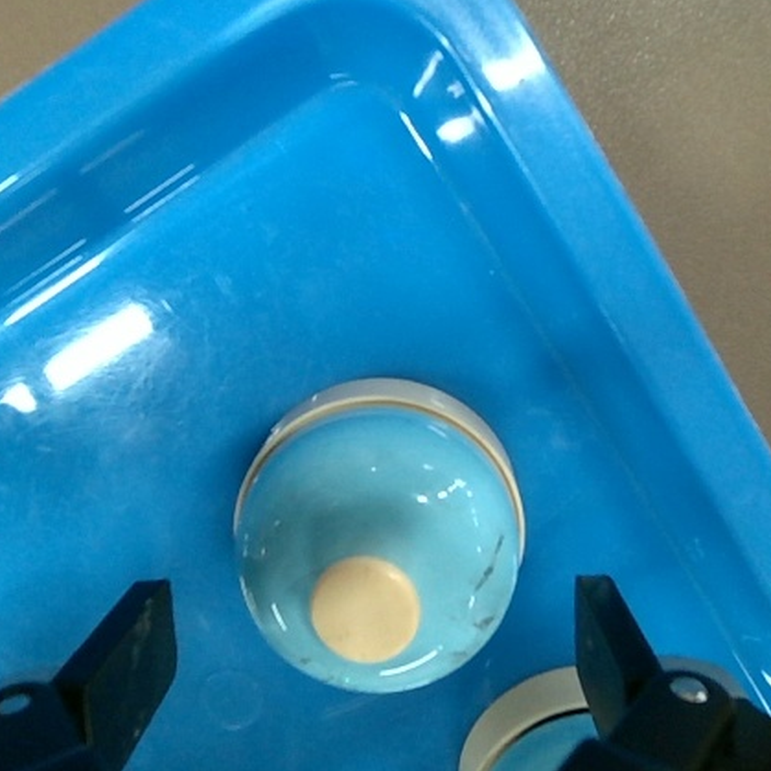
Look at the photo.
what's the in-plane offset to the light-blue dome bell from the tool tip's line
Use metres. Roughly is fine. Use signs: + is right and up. (+0.00, +0.03)
